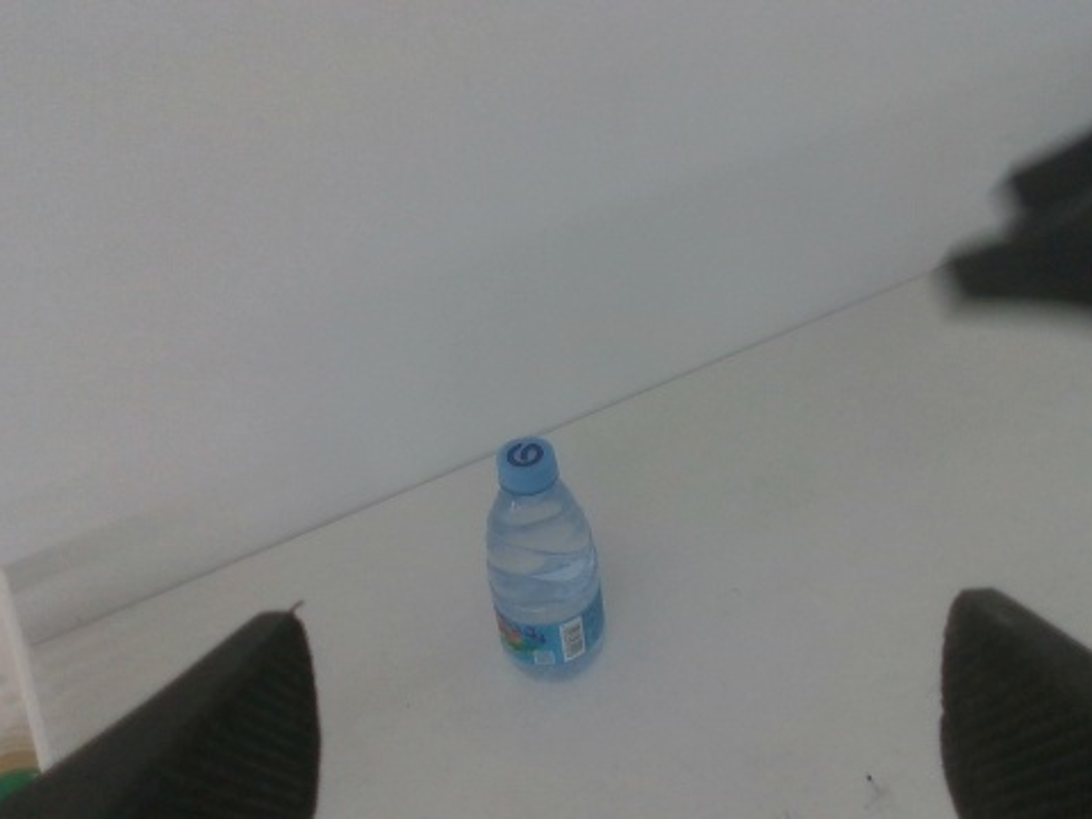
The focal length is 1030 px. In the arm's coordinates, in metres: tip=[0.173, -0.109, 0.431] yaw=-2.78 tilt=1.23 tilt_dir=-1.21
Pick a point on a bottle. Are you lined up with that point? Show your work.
Bottle: at (544, 558)
Where the gripper would land, going straight down: below the picture
Error right in the picture ≈ -0.042 m
Error up in the picture ≈ 0.301 m
Picture right, in the arm's axes = (cos(yaw), sin(yaw)) = (cos(-2.78), sin(-2.78)) = (-0.935, -0.354)
Picture up, in the arm's axes = (-sin(yaw), cos(yaw)) = (0.354, -0.935)
Move = error right * picture right + error up * picture up = -0.042 * (-0.935, -0.354) + 0.301 * (0.354, -0.935) = (0.146, -0.267) m
Target = tip + move = (0.173, -0.109) + (0.146, -0.267) = (0.319, -0.376) m
Length of the move = sqrt(0.146^2 + (-0.267)^2) = 0.304 m
Lined up (within 0.02 m)? 0.304 >= 0.02, so no
